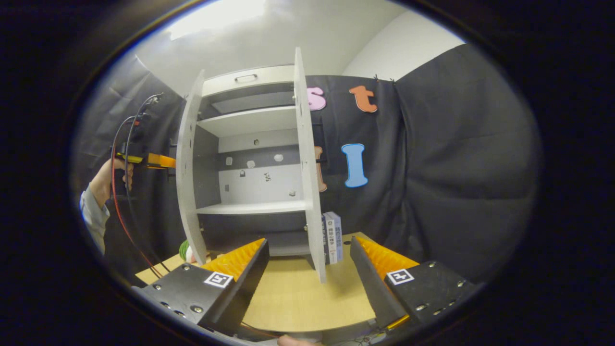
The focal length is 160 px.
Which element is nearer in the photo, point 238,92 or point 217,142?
point 238,92

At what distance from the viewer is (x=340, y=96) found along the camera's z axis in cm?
90.3

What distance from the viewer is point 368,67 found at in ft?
4.095

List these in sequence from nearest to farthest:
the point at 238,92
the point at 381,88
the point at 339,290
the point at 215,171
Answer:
1. the point at 339,290
2. the point at 238,92
3. the point at 215,171
4. the point at 381,88

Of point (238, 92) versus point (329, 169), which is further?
point (329, 169)

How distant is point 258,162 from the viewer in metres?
0.823

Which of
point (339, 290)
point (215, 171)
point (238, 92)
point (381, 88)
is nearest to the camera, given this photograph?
point (339, 290)

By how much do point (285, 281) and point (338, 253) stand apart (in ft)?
0.972

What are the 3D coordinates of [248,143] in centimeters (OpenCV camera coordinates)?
(-34.1, -21.2, 81.4)

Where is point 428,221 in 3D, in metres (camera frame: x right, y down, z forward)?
(0.738, 0.313, 0.697)

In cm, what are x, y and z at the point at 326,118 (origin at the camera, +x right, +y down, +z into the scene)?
(11.5, -41.4, 90.0)

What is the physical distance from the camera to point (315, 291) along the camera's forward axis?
40.9 centimetres

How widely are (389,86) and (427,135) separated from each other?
21.67 inches

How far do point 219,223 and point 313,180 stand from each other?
2.261ft

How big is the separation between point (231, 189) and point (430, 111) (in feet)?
4.246

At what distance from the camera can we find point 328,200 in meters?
0.929

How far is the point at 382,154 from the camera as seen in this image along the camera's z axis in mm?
894

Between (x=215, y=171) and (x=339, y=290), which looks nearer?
(x=339, y=290)

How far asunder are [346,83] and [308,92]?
29.6 cm

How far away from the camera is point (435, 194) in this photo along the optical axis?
26.39 inches

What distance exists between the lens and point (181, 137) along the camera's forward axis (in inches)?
16.13

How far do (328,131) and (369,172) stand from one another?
38.1 cm

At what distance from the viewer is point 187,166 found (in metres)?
0.458
